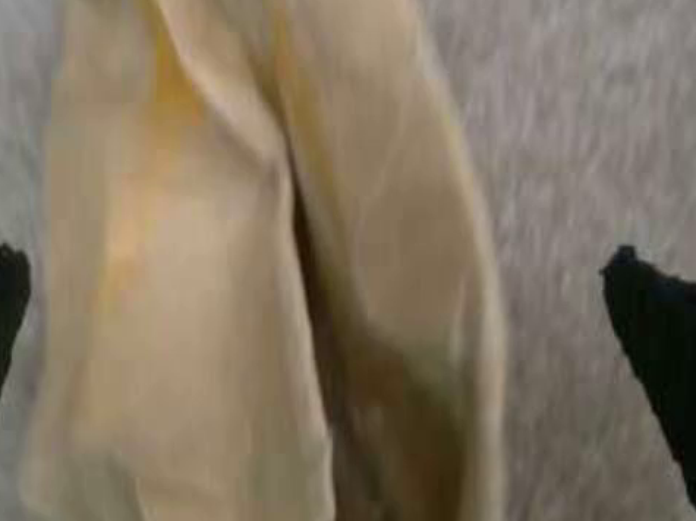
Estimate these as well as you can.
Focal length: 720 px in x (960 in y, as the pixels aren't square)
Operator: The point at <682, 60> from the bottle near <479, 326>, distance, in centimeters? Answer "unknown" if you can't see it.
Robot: unknown
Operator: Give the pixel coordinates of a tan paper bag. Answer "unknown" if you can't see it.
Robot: <263, 338>
